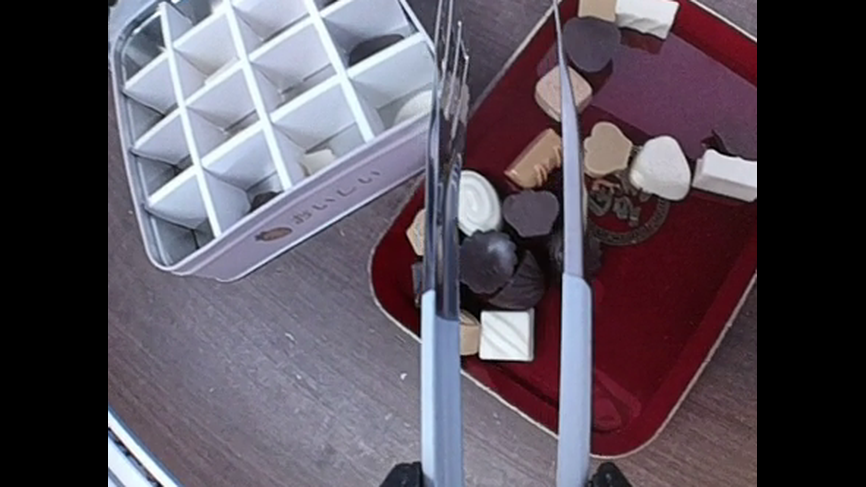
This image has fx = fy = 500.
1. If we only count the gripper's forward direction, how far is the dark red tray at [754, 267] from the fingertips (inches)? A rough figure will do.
5 inches.
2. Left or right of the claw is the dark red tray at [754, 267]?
Right.
